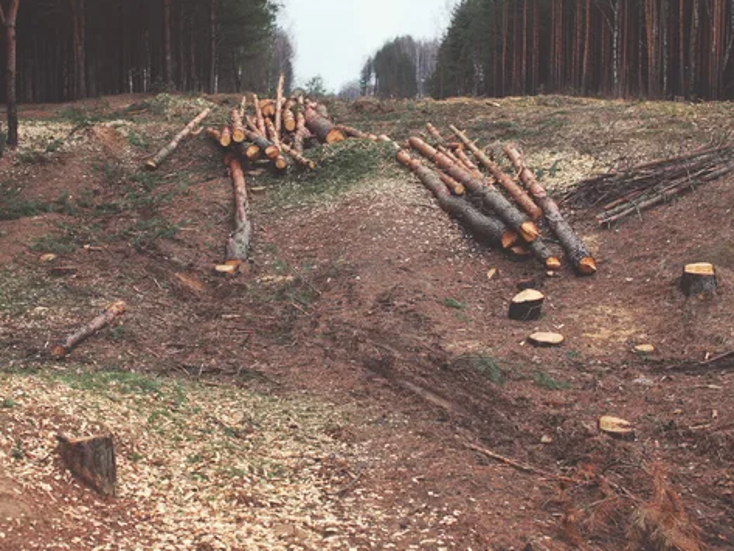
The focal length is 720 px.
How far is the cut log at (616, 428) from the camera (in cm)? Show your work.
Endpoints: (597, 424), (636, 431)
True span ≈ 32.7 cm
Apparent span = √((636 - 597)² + (431 - 424)²) = 40 px
Depth = focal length × true span / apparent span = 720 × 32.7 / 40 = 588.6 cm
